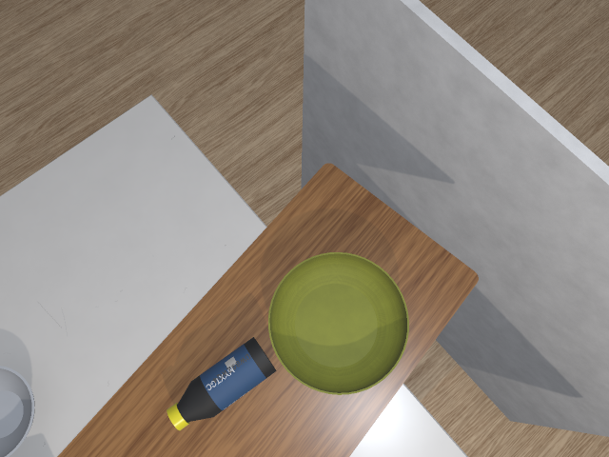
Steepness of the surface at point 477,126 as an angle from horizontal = 90 degrees
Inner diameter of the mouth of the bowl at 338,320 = 17.4 cm
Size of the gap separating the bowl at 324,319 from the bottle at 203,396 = 1.0 cm
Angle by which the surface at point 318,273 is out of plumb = 52 degrees
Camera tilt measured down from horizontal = 72 degrees
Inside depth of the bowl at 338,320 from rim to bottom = 4.2 cm
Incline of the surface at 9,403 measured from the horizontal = 0 degrees
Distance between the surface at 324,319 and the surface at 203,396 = 18.3 cm
